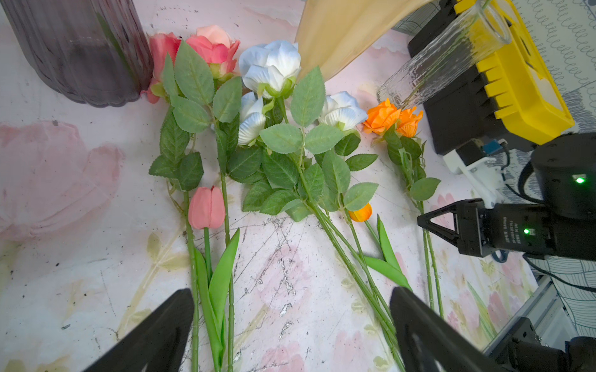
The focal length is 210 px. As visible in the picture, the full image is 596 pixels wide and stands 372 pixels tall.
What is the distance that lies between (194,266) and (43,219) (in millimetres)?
135

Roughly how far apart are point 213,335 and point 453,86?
61.1 centimetres

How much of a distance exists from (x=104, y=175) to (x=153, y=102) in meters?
0.096

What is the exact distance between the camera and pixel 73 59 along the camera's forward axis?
173 mm

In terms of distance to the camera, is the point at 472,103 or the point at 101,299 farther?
the point at 472,103

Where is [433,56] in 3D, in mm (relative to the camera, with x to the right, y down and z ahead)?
(234, -211, 373)

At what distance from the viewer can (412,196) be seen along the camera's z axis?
40.2cm

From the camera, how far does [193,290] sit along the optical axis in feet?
0.718

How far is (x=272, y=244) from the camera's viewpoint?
0.903 ft

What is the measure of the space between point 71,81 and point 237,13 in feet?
0.901

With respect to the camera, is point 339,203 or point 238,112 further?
point 339,203

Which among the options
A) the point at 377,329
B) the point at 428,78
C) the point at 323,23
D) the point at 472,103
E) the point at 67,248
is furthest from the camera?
the point at 472,103

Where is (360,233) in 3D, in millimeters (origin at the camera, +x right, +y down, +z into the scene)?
(98, 70, 346)

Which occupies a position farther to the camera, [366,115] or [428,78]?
[428,78]

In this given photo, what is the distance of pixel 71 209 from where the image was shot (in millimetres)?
195

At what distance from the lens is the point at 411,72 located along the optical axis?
0.404 meters

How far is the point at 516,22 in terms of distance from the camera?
0.475 m

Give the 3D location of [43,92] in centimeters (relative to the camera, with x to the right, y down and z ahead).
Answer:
(-26.0, -8.9, 20.7)

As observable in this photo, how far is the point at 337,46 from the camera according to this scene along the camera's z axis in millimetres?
244

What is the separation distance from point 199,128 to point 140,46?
0.302ft

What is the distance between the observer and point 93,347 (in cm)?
17.9

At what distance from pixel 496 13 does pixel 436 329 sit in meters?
0.480

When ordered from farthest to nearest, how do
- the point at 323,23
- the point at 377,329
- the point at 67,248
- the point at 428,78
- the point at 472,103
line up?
the point at 472,103, the point at 428,78, the point at 377,329, the point at 323,23, the point at 67,248
